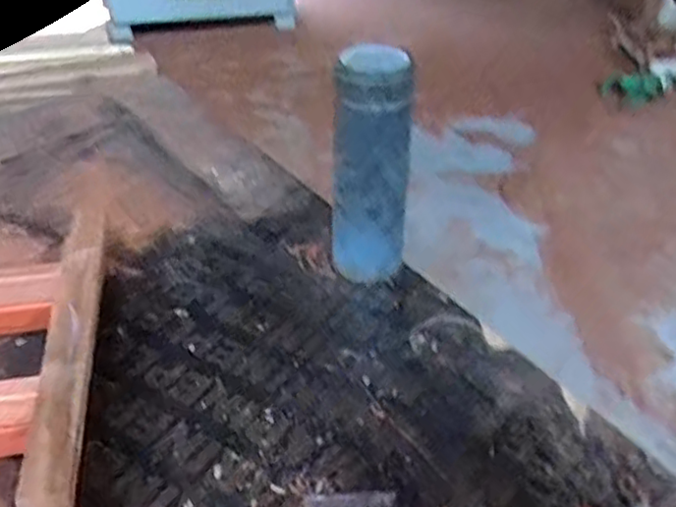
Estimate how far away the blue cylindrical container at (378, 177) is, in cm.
63.7
